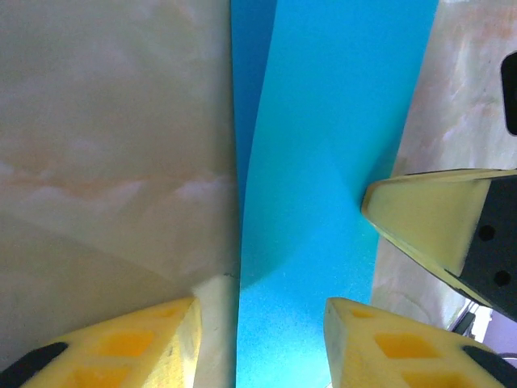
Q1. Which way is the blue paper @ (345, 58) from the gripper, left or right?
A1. Right.

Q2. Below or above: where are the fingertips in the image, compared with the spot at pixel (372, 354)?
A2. Above.

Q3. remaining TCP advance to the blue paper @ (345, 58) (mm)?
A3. 47 millimetres.

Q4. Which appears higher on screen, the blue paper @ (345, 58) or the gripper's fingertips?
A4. The blue paper @ (345, 58).

